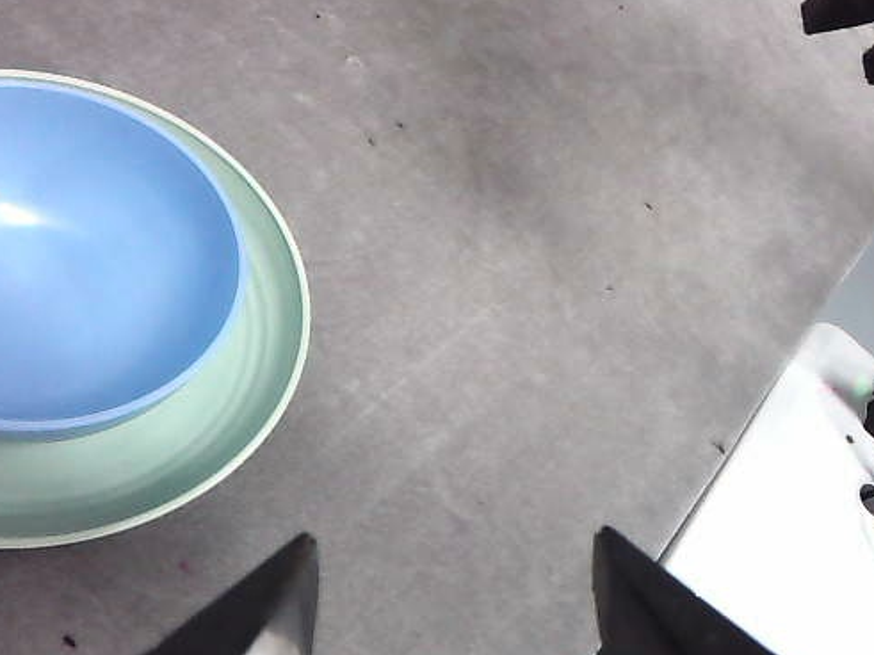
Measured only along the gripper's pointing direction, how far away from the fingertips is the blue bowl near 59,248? 8.1 in
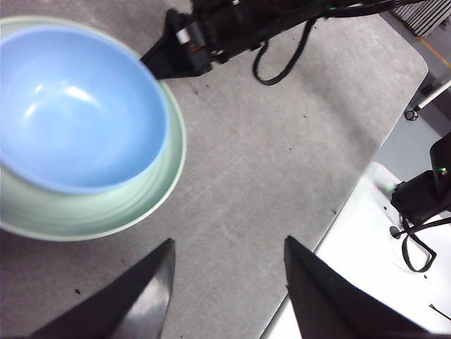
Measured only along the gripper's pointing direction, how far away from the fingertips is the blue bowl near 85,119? 7.4 in
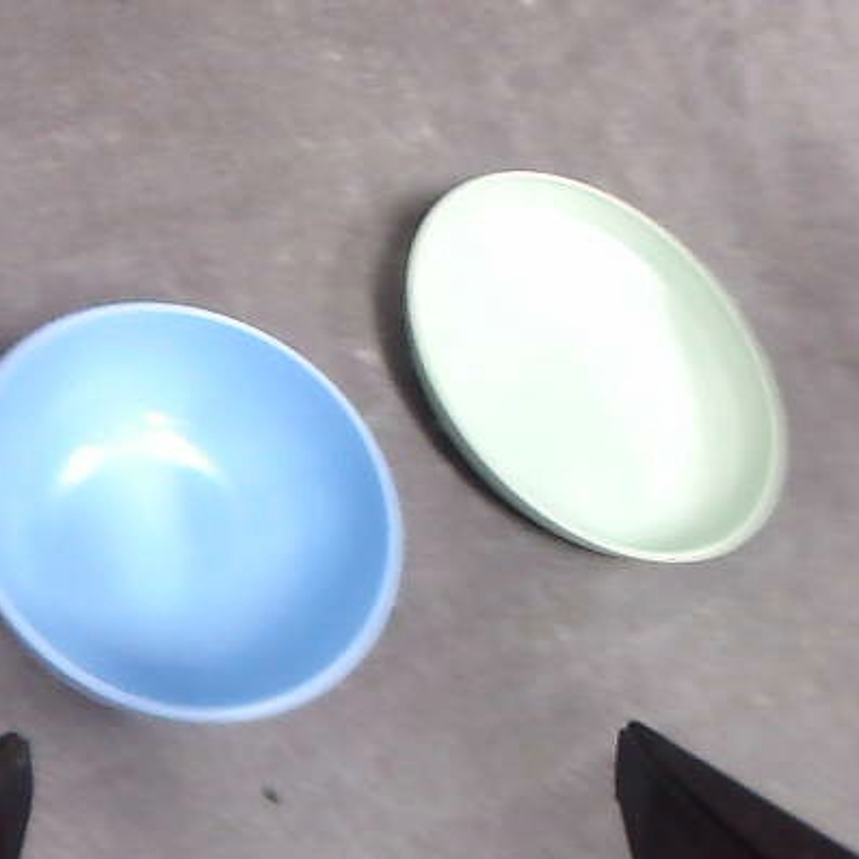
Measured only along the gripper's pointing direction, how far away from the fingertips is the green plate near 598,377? 14.3 in
